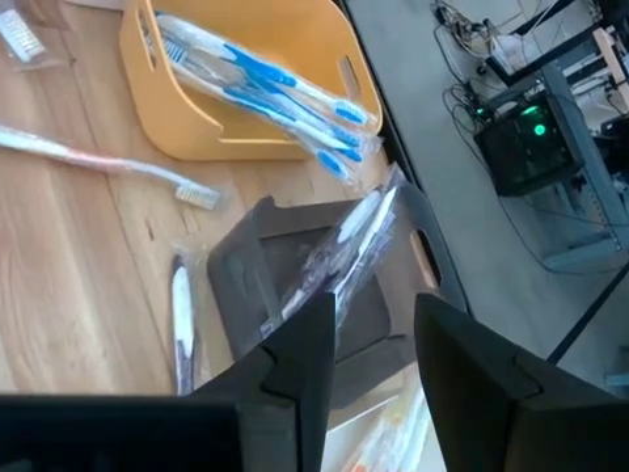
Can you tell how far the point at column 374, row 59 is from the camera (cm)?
231.9 cm.
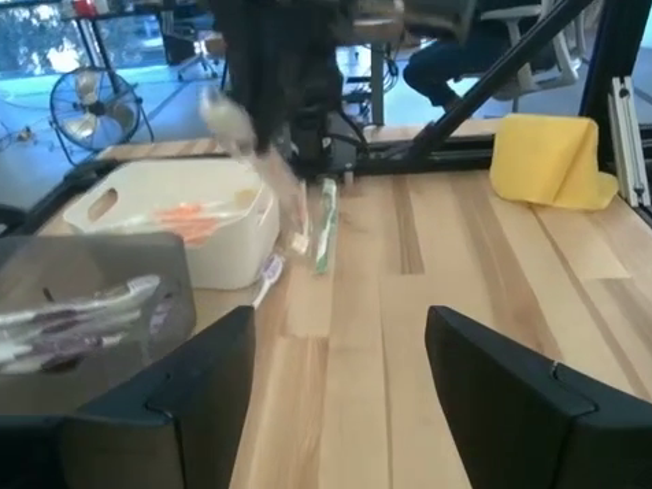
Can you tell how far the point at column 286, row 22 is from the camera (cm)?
20.4 cm.
